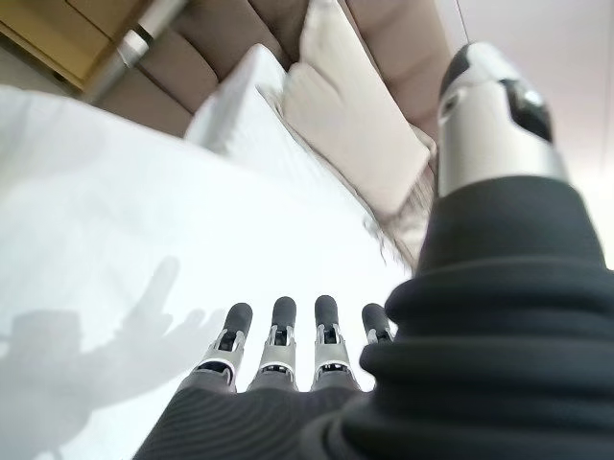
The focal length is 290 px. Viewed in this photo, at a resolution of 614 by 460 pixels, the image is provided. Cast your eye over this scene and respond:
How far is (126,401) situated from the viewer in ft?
0.72

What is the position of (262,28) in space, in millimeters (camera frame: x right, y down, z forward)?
(-133, -589, 846)

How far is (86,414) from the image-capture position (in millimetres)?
205

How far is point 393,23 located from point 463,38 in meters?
0.29

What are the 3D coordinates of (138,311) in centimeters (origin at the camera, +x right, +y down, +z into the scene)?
(-15.3, 6.9, 26.6)

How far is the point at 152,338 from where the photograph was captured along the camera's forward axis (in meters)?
0.26

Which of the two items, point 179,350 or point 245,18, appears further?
point 245,18

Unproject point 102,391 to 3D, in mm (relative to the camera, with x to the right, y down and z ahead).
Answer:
(-151, 114, 216)

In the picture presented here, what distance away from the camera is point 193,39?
0.82 meters

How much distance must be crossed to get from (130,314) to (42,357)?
0.06 metres

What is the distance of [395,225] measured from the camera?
3.519 feet

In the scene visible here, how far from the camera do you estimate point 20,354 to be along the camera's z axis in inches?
8.31

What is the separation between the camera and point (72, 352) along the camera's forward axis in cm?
22.3

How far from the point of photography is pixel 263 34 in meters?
0.85

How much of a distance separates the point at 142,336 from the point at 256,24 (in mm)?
897

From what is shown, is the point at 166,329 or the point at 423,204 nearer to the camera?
the point at 166,329

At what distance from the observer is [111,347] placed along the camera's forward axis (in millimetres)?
237

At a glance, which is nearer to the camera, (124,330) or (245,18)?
(124,330)

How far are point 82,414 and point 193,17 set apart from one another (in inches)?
37.28

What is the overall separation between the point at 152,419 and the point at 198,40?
0.93 meters

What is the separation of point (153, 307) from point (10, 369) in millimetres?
100
